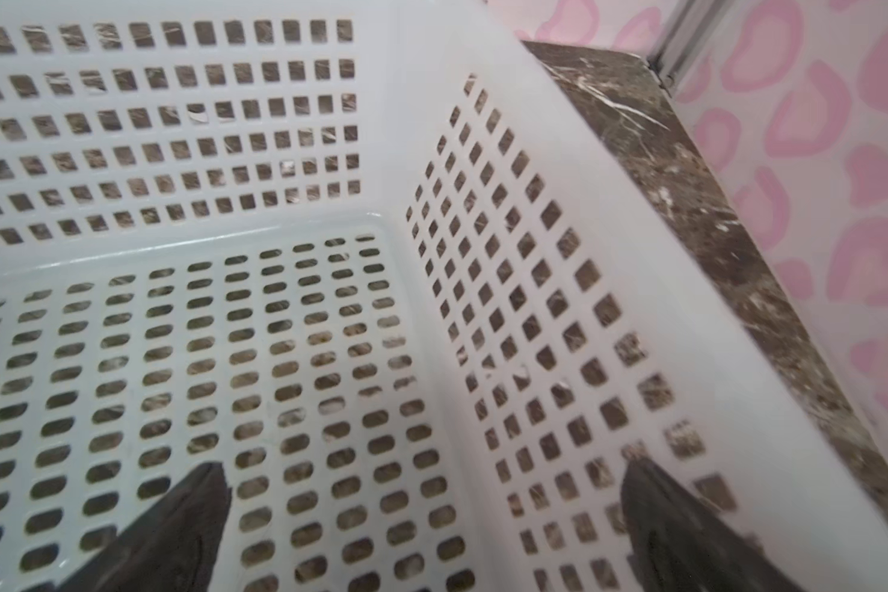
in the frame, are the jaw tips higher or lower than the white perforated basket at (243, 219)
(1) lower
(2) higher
(1)
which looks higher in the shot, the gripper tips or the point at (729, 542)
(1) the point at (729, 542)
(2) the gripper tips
(2)
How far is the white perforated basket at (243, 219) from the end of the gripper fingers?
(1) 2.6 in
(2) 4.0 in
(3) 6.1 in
(3)
